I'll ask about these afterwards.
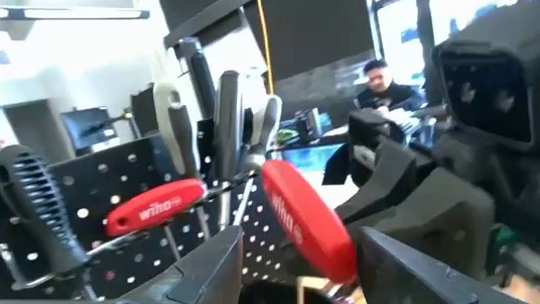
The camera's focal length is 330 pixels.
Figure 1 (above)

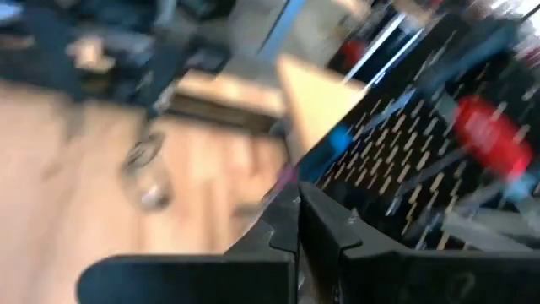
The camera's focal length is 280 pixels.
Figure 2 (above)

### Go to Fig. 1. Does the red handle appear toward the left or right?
left

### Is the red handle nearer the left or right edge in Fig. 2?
right

